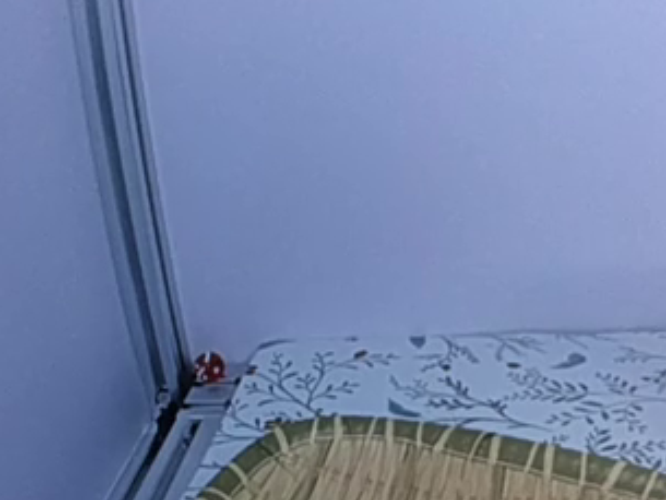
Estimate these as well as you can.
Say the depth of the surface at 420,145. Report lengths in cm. about 47.6 centimeters
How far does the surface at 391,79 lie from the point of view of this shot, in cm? about 46.4 centimeters
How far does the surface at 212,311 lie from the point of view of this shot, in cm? about 53.4 centimeters
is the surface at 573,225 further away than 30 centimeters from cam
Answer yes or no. yes
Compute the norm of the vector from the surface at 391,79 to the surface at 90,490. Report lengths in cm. about 31.6 centimeters
